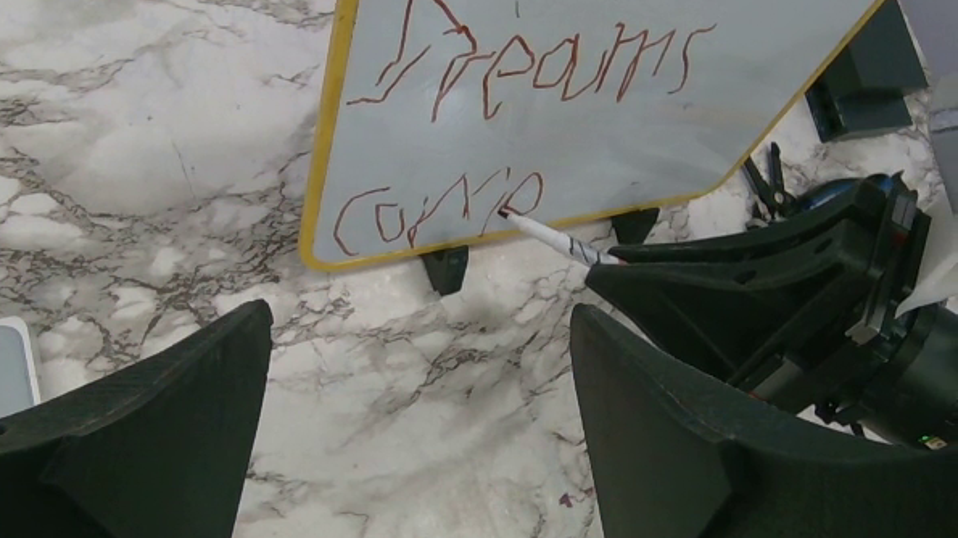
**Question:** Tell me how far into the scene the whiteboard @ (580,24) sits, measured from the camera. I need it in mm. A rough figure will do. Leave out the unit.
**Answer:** 250

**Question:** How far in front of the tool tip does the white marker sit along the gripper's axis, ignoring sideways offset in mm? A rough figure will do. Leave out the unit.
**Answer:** 122

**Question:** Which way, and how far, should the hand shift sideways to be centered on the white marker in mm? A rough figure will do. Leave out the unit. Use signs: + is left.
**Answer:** -65

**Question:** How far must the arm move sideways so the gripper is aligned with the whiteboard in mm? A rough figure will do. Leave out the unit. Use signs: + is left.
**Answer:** -59

